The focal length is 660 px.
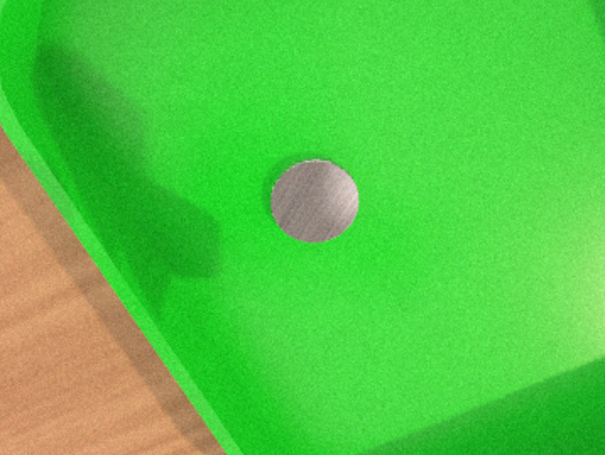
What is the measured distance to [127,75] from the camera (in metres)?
0.144

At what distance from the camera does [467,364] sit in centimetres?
17.9

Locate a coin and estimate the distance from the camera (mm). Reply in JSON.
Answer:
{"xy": [315, 200], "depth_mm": 156}

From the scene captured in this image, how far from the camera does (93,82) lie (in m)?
0.144

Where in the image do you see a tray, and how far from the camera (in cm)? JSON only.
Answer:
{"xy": [482, 134], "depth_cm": 15.5}

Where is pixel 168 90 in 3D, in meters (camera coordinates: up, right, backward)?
(0.031, -0.030, -0.146)

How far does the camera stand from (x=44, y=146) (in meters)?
0.128

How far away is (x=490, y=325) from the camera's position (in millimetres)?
174

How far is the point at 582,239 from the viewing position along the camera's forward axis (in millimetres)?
167

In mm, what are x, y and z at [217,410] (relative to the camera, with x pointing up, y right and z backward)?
(-42, -20, -152)

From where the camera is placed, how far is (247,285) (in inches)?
6.53

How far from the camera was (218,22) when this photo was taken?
141 millimetres
